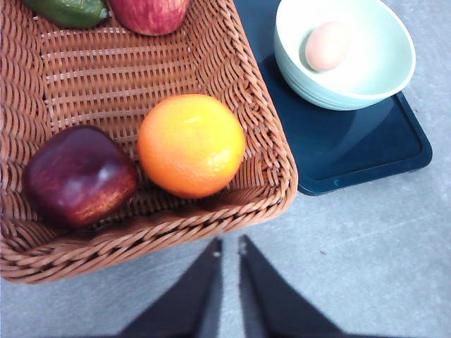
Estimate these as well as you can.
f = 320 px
(1) Which is at less depth: the basket or the egg?
Solution: the basket
(2) Measure the width of the egg from the image. I need it in cm.
Solution: 4.7 cm
